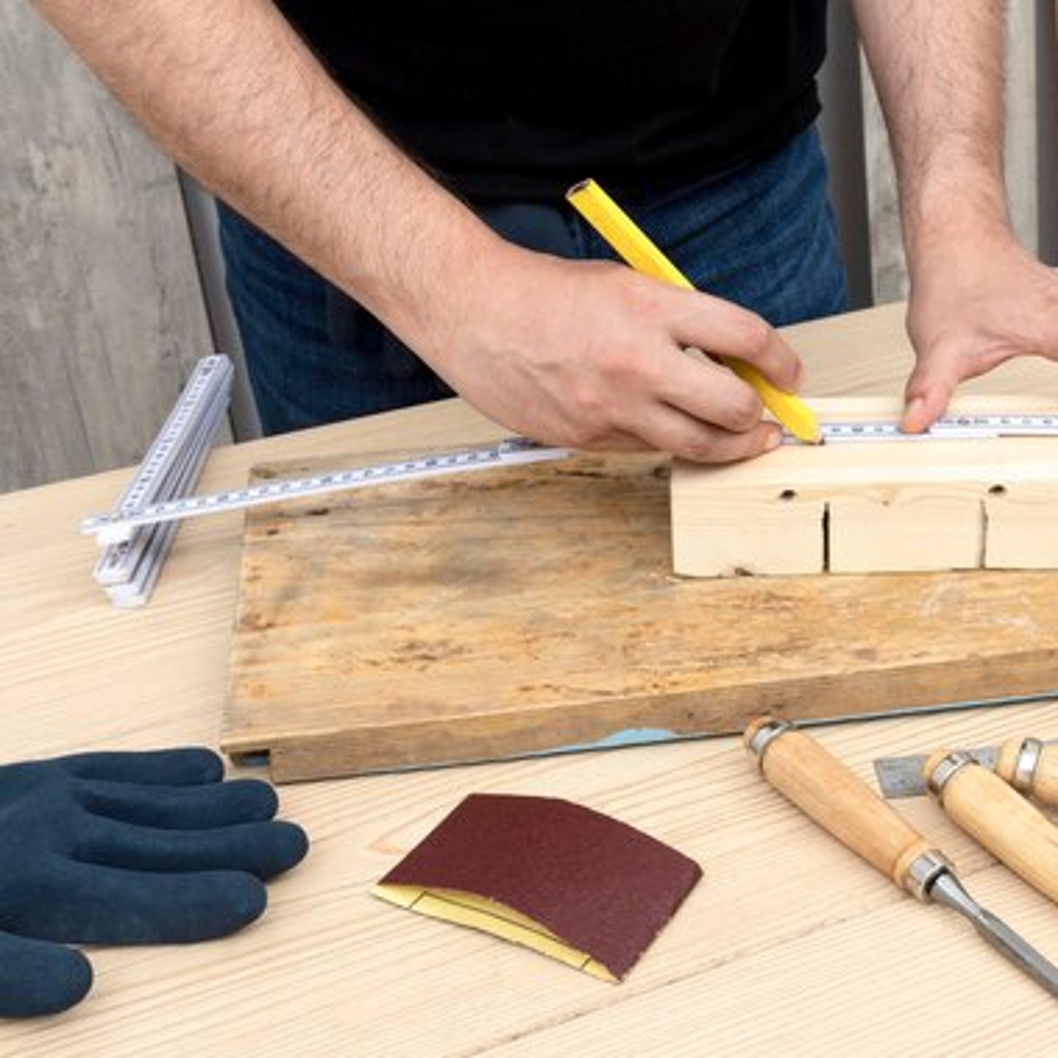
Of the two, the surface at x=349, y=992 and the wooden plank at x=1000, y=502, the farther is the wooden plank at x=1000, y=502.
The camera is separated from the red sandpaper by 103.6 cm.
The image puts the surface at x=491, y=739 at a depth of 111.2 cm.
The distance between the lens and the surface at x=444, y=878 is 103.3 cm.
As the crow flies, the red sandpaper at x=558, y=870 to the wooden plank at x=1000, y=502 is 27.1 cm.
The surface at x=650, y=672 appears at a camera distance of 112.7 cm.
